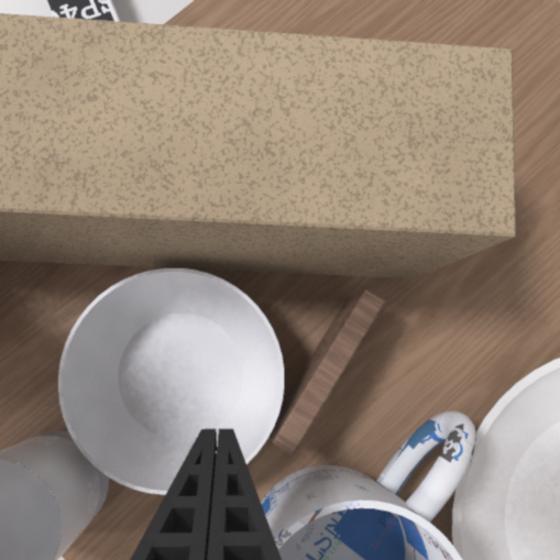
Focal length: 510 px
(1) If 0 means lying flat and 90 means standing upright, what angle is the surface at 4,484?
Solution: 67°.
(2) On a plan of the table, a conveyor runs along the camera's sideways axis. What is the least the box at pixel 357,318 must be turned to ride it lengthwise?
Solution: 58°.
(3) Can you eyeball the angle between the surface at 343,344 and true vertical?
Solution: 90°.
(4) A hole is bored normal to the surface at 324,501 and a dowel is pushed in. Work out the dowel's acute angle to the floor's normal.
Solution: 90°.
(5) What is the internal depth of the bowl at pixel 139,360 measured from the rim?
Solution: 1.2 in.
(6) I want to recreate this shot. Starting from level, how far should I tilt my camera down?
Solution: 81°.
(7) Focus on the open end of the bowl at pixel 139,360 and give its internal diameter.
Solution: 3.2 in.
